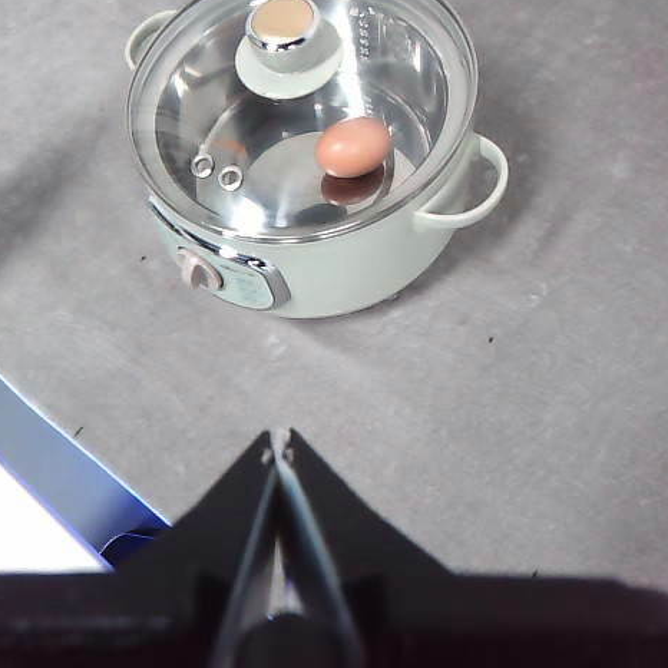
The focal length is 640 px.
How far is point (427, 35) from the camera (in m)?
0.455
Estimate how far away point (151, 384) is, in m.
0.521
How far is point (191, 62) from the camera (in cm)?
49.4
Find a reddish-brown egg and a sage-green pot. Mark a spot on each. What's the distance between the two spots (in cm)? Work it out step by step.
Reddish-brown egg: pixel (354, 148), depth ≈ 44.9 cm
Sage-green pot: pixel (306, 265), depth ≈ 41.8 cm
Difference in the image plane ≈ 9.1 cm
Depth difference = 44.9 - 41.8 = 3.1 cm
Distance = sqrt(difference in the image plane^2 + depth difference^2) = sqrt(9.1^2 + 3.1^2) = 9.6 cm
